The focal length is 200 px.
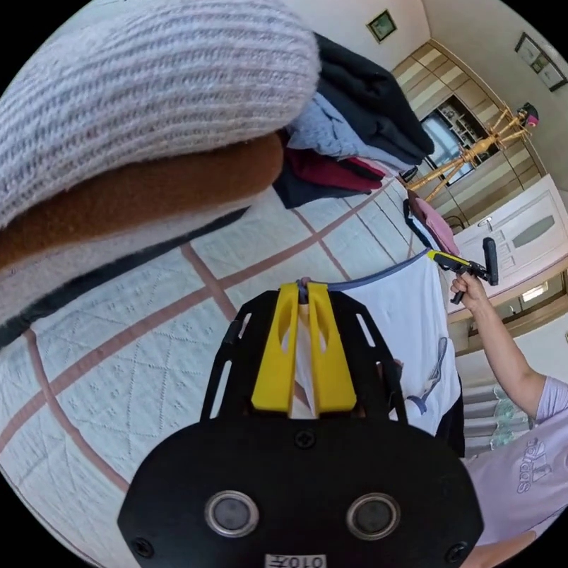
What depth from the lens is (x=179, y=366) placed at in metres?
0.143

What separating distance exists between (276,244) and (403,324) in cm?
27.7

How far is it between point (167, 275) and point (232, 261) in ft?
0.227

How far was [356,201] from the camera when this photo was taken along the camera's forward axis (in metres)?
0.448

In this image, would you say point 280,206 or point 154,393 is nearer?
point 154,393

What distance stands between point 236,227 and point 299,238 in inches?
3.67

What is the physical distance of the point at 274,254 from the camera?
0.794 ft

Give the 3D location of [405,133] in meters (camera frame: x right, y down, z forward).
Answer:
(0.183, -0.235, 0.220)

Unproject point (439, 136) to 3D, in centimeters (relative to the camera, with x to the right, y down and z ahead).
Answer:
(248.6, -244.0, 206.8)

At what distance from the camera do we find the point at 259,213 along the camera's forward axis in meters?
0.260

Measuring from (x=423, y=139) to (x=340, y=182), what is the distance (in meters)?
0.182

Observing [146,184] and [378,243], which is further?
[378,243]

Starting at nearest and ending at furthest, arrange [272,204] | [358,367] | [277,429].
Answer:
[277,429], [358,367], [272,204]

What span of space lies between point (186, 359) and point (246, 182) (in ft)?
0.538

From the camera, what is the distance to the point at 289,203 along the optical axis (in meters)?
0.293

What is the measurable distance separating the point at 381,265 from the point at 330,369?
1.151 feet

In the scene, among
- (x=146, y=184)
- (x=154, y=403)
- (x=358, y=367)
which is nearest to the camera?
(x=358, y=367)

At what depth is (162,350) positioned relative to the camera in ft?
0.462

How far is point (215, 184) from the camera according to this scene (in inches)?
5.59

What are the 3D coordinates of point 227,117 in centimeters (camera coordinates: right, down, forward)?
(-3.2, -9.0, 8.3)

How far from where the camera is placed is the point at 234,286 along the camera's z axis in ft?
0.650

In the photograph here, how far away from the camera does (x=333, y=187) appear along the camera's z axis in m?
0.342

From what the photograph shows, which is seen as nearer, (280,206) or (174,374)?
(174,374)
